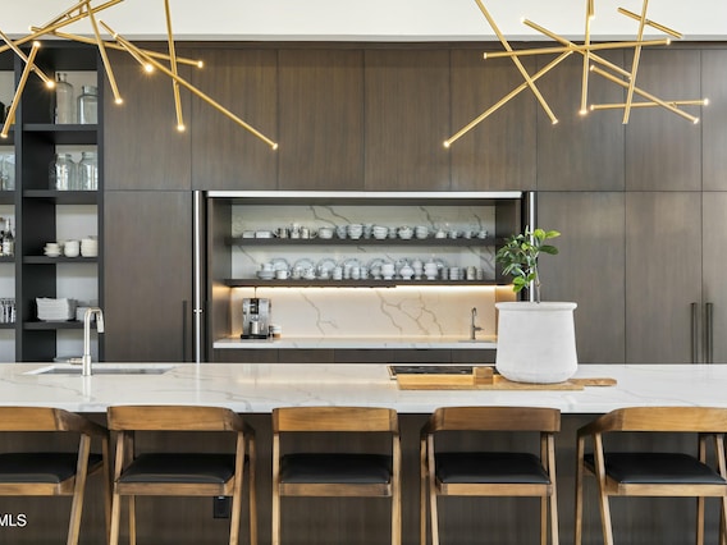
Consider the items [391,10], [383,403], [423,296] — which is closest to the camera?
[383,403]

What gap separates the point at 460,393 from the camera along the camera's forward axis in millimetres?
2594

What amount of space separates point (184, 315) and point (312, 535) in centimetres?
209

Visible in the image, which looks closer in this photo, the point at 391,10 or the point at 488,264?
the point at 391,10

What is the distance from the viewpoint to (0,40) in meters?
4.46

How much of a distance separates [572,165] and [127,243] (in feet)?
9.64

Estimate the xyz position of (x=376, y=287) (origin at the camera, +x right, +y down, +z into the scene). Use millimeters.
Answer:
(94, 104, 4860)

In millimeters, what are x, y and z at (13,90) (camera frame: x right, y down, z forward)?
(-2504, -1305, 4854)

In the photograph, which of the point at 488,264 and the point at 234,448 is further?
the point at 488,264

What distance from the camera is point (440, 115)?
14.7 ft

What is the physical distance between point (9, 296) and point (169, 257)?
1.43 meters

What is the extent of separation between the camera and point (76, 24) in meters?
4.34

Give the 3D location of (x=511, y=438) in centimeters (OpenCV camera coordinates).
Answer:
(58, 65, 273)

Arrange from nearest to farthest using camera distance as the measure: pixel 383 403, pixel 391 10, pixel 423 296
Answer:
pixel 383 403 < pixel 391 10 < pixel 423 296

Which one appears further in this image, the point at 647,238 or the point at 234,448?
the point at 647,238

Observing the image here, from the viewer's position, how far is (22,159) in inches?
176

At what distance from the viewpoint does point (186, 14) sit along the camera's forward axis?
170 inches

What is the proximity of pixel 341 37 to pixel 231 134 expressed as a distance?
938 mm

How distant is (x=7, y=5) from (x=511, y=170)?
11.1 feet

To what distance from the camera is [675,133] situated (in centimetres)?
450

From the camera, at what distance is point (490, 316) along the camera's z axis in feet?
16.7

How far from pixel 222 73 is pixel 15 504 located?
2.86 metres

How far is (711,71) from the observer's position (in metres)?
4.53
